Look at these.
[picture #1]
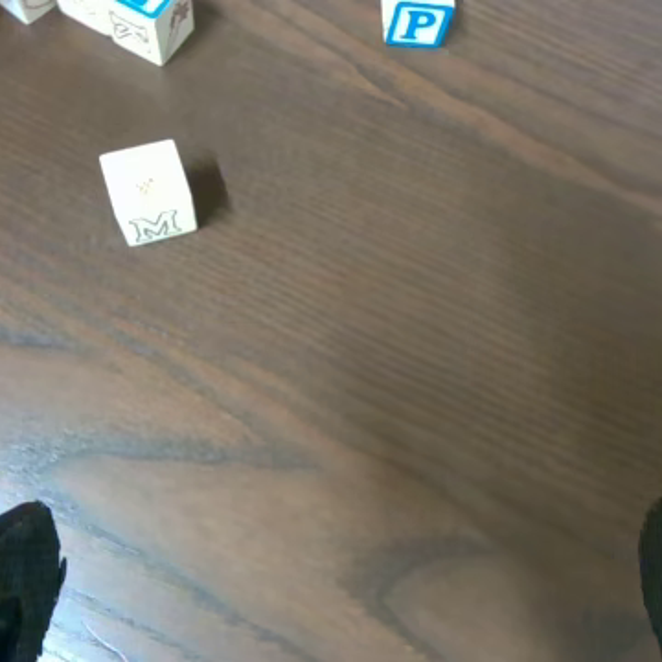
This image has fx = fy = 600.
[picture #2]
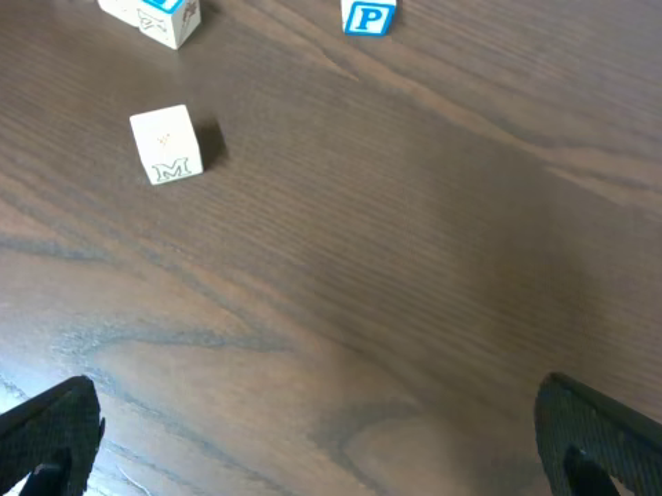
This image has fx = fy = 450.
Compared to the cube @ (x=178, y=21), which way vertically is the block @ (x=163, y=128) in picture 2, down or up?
down

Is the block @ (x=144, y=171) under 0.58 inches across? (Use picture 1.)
No.

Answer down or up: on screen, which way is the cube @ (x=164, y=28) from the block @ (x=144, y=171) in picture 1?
up

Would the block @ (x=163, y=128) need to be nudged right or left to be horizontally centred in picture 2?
right

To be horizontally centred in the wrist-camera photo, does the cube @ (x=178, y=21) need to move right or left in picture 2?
right

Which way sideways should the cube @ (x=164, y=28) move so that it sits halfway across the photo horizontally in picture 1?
right

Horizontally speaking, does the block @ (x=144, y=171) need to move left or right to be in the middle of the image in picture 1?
right

